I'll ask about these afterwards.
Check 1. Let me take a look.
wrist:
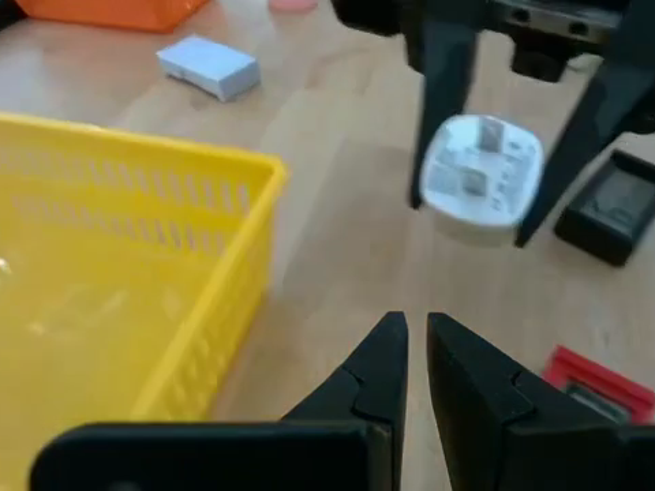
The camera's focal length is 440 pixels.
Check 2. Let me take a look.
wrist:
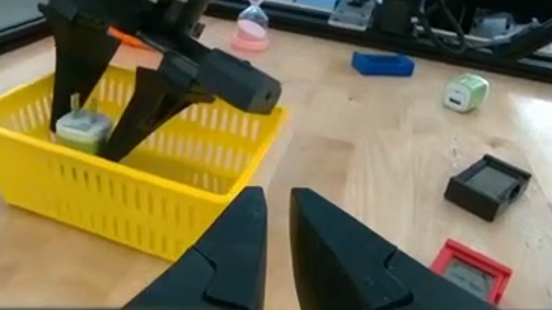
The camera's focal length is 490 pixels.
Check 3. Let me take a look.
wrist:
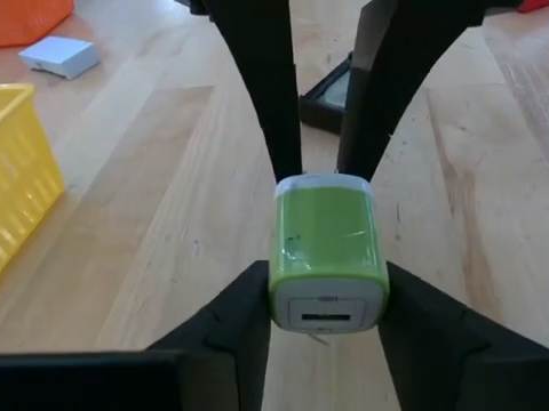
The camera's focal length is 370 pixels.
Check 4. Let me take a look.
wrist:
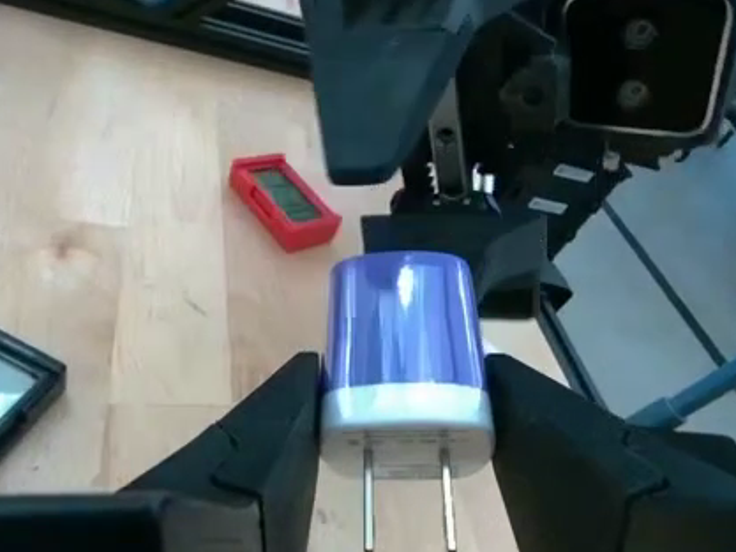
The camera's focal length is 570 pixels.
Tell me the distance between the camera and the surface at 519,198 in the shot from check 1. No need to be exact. Approximately 116 millimetres
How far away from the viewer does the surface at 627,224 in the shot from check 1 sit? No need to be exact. Approximately 180 millimetres
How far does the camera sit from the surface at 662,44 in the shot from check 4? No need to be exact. Approximately 159 millimetres
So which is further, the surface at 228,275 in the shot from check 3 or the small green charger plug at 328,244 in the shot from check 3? The surface at 228,275 in the shot from check 3
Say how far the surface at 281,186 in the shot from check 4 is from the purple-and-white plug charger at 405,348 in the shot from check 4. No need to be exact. Approximately 245 millimetres
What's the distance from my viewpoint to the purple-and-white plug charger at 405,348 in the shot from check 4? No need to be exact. Approximately 90 millimetres
